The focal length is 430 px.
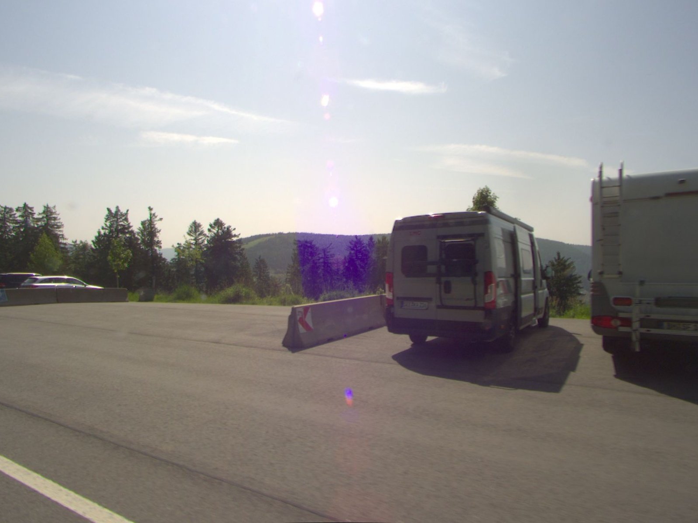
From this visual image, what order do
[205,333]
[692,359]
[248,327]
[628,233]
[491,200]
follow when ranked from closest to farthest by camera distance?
[628,233] < [692,359] < [205,333] < [248,327] < [491,200]

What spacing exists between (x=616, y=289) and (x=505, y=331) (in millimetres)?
1765

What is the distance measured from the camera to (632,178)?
6532mm

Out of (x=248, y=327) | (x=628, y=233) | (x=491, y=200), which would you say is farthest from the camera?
(x=491, y=200)

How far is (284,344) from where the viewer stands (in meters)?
8.79

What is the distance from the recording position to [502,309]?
24.5 ft

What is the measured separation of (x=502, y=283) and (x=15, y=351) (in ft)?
30.4

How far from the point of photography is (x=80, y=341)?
932 centimetres

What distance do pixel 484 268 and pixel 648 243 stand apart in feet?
8.59

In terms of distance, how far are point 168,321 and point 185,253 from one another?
52.2 ft

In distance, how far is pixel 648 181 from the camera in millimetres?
6425

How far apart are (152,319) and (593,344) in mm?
12260

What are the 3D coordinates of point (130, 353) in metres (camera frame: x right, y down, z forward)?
(-4.14, 1.68, 7.96)

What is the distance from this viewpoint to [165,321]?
1298 cm

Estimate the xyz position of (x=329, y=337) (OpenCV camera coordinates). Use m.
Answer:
(-0.44, 1.62, 9.43)

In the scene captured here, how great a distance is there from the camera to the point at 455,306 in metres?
7.40

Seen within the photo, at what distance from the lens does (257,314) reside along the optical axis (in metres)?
15.2

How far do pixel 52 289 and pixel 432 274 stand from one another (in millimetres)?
22597

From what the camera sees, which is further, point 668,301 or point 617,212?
point 617,212

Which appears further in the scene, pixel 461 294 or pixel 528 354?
pixel 528 354

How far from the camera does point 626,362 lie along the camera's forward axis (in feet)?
23.6

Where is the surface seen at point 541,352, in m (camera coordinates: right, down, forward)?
(3.61, 1.65, 8.14)

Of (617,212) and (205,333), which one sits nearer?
(617,212)
